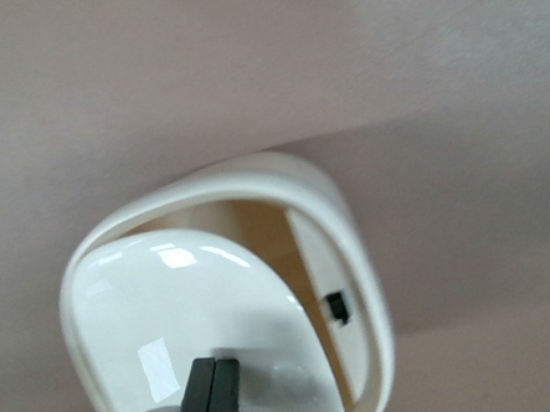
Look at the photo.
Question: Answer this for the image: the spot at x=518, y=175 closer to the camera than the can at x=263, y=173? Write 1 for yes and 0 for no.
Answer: 0

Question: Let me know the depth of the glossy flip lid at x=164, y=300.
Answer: 18.6 cm

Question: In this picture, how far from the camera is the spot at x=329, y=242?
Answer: 18.1 cm

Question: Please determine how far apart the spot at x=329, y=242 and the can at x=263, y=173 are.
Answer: 4.0 cm

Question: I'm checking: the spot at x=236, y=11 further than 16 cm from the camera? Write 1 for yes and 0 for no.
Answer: 1

